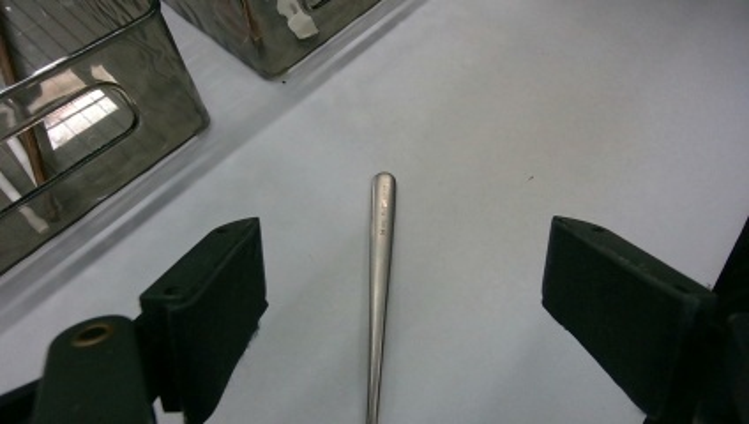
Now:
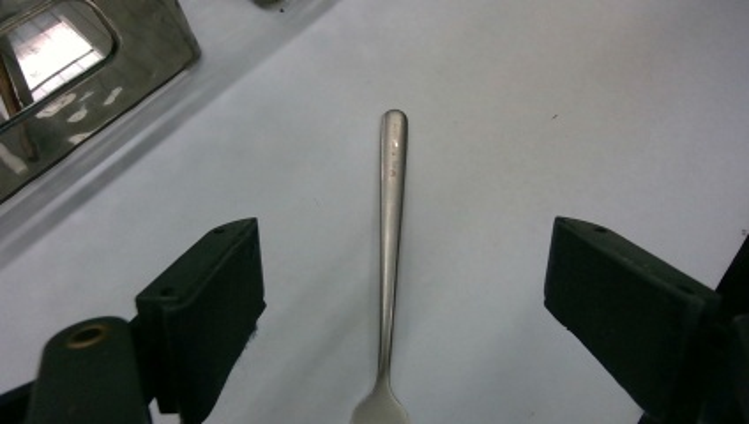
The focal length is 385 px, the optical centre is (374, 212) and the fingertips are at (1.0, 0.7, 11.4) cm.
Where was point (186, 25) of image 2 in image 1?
[198, 99]
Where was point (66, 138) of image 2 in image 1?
[85, 200]
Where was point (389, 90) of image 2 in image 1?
[379, 154]
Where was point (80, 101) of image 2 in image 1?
[102, 168]
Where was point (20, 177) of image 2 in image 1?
[41, 235]
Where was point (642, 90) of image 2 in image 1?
[610, 154]
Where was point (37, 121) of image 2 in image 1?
[62, 186]
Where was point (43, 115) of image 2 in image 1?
[68, 182]
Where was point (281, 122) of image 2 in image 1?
[281, 183]
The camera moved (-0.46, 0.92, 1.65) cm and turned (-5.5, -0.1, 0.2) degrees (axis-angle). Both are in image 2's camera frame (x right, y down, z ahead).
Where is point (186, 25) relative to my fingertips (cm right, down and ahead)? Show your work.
Match in image 1: (198, 99)
Lens distortion: small
Corrected for the turn = (198, 99) rotated by (5.5, 0.1, -0.2) degrees = (192, 58)
Shift in y = 58 − 25 = 33 px
Pixels from centre = 58 − 212 = -154 px
Depth = (focal length × move down − pixels from centre × move ahead) ÷ shift = (385 × 0.92 − (-154) × 1.65) ÷ 33 = (354.2 − (-254.1)) ÷ 33 = 608.3 ÷ 33 = 18.4 cm
Right of the camera ≈ -9.1 cm
Down from the camera ≈ -9.1 cm
From the fingertips = (right, down, depth) − fingertips = (-9.1, -9.1, 18.4) − (1.0, 0.7, 11.4) = (-10.1, -9.8, 7.0) cm
Is that point where the fingertips would close? no
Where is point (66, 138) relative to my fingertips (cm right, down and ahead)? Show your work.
Match in image 1: (85, 200)
Lens distortion: small
Corrected for the turn = (85, 200) rotated by (5.5, 0.1, -0.2) degrees = (84, 164)
Shift in y = 164 − 138 = 26 px
Pixels from centre = 164 − 212 = -48 px
Depth = (focal length × move down − pixels from centre × move ahead) ÷ shift = (385 × 0.92 − (-48) × 1.65) ÷ 26 = (354.2 − (-79.2)) ÷ 26 = 433.4 ÷ 26 = 16.7 cm
Right of the camera ≈ -13.5 cm
Down from the camera ≈ -3.3 cm
From the fingertips = (right, down, depth) − fingertips = (-13.5, -3.3, 16.7) − (1.0, 0.7, 11.4) = (-14.5, -4.0, 5.3) cm
Is that point where the fingertips would close? no
